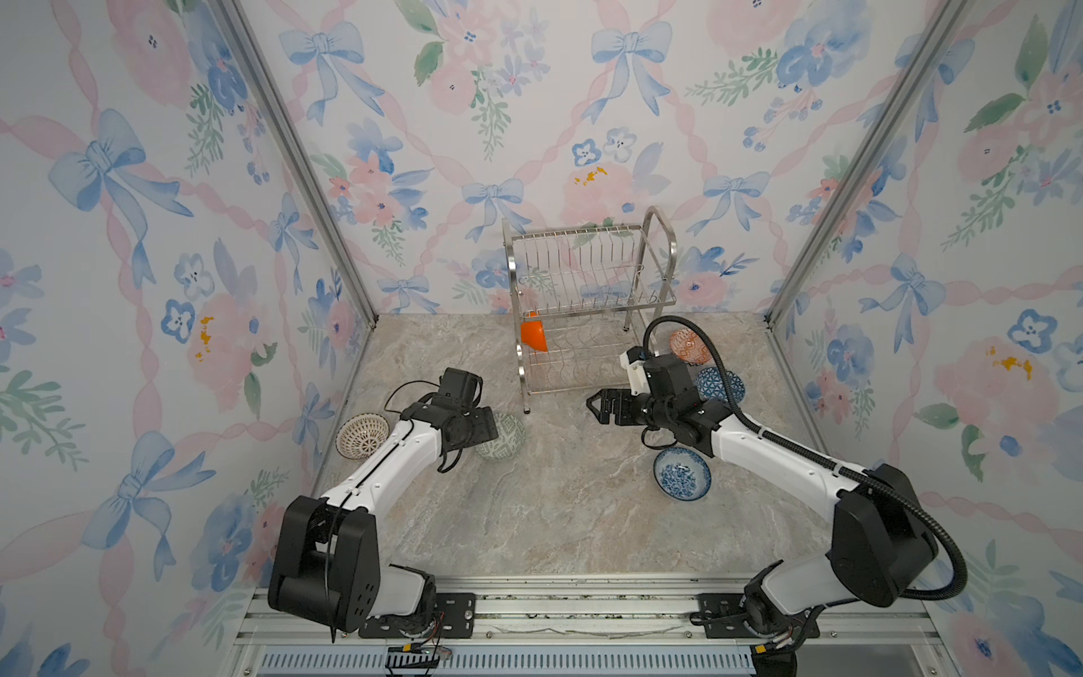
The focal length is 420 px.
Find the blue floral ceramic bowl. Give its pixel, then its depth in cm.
(681, 473), 91.5 cm
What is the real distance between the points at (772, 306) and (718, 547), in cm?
72.5
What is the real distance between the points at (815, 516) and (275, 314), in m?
1.175
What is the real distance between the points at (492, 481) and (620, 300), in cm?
62.8
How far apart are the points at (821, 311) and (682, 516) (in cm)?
62.8
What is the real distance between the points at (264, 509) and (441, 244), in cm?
69.1
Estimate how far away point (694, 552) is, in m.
0.829
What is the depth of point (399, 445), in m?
0.549
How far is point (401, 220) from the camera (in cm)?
102.6
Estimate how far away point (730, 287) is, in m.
1.184
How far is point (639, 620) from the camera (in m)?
0.764
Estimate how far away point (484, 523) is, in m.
0.864
